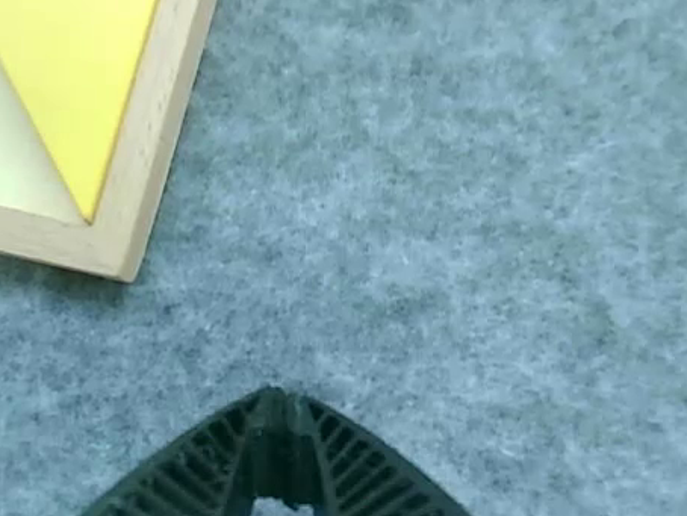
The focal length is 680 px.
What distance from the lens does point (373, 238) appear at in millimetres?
144

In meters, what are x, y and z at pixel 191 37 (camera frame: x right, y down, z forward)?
(-0.033, -0.048, 0.149)

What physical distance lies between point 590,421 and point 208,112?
0.104 meters

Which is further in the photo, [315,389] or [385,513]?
[315,389]

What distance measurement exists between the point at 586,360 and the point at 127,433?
0.311ft

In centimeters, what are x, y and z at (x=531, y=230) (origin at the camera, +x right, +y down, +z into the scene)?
(3.8, -0.6, 14.0)

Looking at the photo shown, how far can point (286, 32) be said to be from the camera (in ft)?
0.510

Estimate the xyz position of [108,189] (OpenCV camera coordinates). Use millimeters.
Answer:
(-50, -14, 144)

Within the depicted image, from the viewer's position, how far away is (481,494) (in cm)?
13.2

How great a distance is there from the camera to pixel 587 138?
0.467 ft

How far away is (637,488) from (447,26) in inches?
4.00

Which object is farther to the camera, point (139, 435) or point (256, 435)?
point (139, 435)

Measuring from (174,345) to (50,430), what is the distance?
3.2cm

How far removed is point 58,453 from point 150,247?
4.8 cm

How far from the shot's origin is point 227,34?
0.515 ft

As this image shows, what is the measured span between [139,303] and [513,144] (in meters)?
0.087

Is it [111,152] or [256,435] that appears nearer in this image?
[256,435]

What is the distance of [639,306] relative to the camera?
135 mm

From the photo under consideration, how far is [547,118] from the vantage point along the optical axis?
144mm

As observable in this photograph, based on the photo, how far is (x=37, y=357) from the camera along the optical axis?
0.148 metres

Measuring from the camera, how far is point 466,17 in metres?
0.151
